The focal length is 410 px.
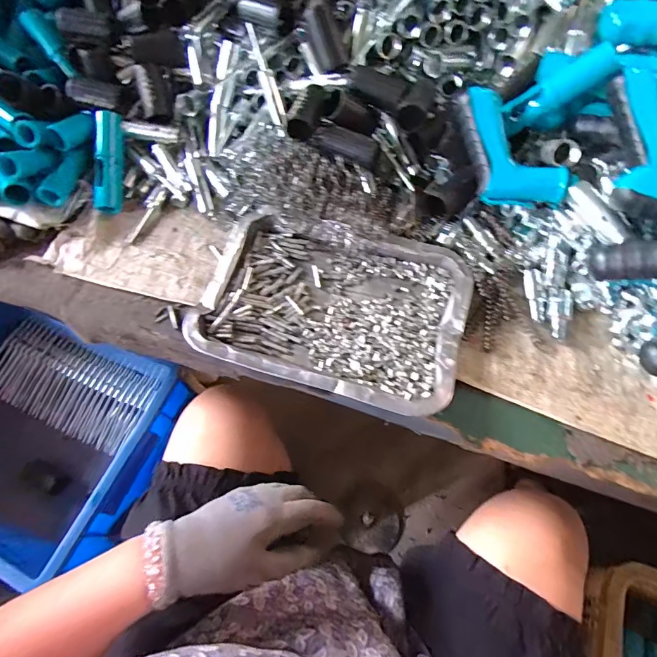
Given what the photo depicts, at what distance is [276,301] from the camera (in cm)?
42.4

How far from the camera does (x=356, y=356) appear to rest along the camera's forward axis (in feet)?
1.277

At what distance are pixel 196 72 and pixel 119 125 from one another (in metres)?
0.114

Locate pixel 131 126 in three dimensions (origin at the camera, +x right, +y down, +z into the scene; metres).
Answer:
(-0.239, -0.245, 0.479)

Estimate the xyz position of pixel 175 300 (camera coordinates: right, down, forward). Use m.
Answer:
(-0.165, -0.031, 0.437)

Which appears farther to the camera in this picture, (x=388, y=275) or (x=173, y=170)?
(x=173, y=170)

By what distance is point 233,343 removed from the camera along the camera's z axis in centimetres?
39.8

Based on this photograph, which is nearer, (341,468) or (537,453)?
(537,453)

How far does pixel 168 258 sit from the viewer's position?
461mm

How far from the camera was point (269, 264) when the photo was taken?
0.438m

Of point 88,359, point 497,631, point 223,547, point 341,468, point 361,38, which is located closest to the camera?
point 223,547

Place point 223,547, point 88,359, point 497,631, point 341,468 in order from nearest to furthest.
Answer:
point 223,547 → point 497,631 → point 88,359 → point 341,468

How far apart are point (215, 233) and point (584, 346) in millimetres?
405

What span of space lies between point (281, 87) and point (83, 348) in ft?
1.745

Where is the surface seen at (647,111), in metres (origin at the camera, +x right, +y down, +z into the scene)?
(0.286, -0.196, 0.362)

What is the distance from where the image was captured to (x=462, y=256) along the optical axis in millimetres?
431

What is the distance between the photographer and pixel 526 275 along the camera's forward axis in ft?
1.366

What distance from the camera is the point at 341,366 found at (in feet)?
1.276

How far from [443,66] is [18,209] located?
20.31 inches

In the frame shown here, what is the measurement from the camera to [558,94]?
393mm

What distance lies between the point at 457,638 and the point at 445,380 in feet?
0.801

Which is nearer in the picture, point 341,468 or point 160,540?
point 160,540

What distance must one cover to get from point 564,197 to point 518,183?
0.046 m
